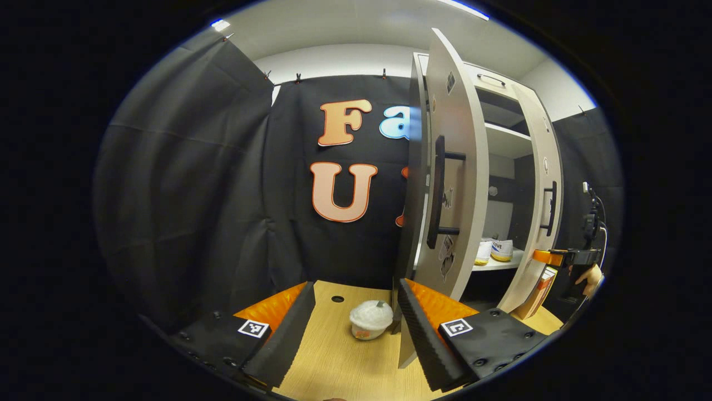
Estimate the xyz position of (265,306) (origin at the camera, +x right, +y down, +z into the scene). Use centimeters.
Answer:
(-6.0, 7.8, 8.8)

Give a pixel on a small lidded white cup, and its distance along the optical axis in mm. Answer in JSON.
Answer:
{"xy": [370, 319], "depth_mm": 388}

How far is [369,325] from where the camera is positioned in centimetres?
37.8

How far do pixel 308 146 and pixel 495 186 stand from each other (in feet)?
3.111

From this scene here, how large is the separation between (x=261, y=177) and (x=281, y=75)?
0.921 meters

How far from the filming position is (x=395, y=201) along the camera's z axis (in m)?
0.826

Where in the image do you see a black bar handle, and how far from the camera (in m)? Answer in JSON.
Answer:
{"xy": [437, 192], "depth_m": 0.189}

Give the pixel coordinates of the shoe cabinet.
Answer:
(503, 145)

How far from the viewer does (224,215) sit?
0.594 metres

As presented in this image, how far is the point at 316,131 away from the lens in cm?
87.2

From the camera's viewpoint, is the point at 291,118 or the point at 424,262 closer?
the point at 424,262

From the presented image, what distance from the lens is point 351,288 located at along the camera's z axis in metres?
0.840

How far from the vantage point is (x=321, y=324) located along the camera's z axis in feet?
1.657

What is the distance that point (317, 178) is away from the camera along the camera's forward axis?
34.25 inches

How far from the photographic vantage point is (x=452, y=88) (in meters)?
0.187

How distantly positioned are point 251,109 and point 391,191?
0.859m

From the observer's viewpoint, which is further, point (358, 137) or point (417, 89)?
point (358, 137)

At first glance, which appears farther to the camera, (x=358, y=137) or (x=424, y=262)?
(x=358, y=137)

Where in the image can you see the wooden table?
(339, 367)

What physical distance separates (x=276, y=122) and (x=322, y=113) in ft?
0.863

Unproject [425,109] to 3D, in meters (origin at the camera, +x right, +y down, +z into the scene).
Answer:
(0.190, -0.287, 0.395)
